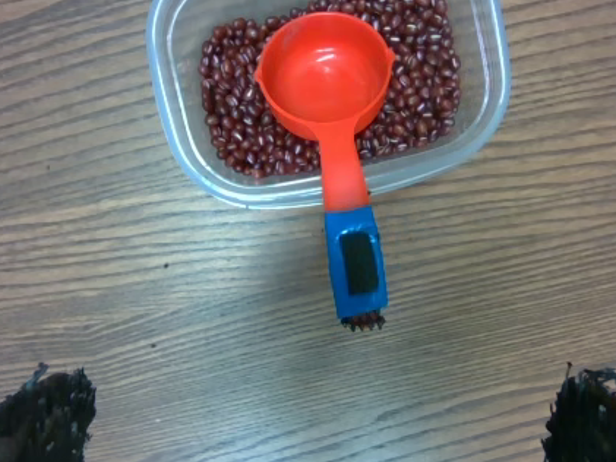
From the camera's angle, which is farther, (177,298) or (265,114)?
(177,298)

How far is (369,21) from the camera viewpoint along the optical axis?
0.816 ft

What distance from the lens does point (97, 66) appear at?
0.28 meters

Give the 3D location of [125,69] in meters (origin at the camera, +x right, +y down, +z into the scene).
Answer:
(-0.107, -0.095, 0.281)

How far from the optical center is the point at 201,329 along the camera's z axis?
0.30m

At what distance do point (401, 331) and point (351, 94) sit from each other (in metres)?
0.15

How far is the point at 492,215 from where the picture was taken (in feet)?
0.96

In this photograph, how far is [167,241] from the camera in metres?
0.29

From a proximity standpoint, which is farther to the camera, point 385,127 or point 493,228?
point 493,228

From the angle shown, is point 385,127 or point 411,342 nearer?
point 385,127

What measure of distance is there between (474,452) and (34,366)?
0.29 m

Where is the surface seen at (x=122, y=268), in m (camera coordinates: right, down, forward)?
(-0.113, 0.023, 0.294)

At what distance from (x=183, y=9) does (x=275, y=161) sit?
85 millimetres

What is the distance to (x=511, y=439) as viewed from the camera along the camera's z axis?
0.31m

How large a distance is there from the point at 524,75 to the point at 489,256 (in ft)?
0.37

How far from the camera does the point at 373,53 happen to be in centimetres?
23.5

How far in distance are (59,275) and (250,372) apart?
131 millimetres

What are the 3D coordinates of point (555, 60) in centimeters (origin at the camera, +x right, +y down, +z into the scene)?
(15.1, -10.4, 28.2)

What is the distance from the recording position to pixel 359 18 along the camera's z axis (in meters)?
0.25

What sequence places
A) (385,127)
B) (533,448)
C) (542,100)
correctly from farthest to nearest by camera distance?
1. (533,448)
2. (542,100)
3. (385,127)

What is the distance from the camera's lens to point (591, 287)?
297 mm

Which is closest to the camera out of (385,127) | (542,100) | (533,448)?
(385,127)

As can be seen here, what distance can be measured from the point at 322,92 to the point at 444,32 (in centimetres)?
7.0
